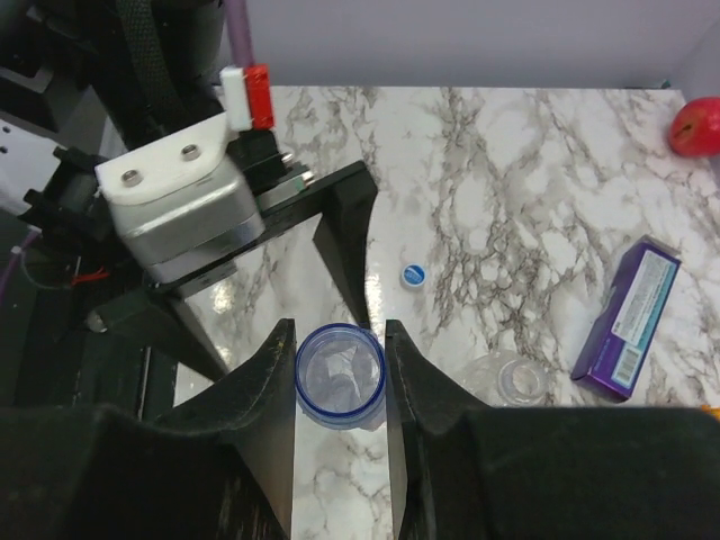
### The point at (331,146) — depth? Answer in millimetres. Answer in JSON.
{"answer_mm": 593}

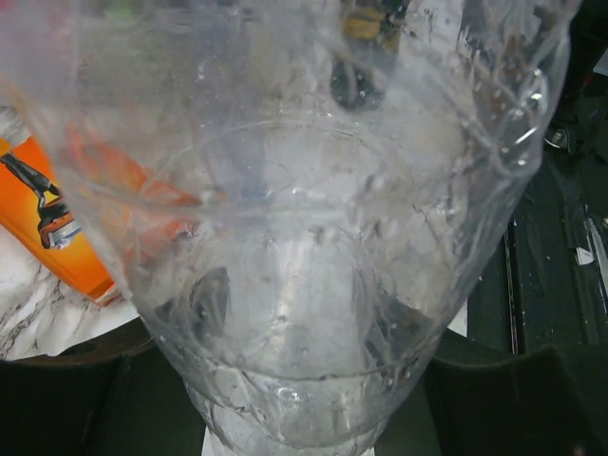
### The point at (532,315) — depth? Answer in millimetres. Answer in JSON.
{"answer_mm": 267}

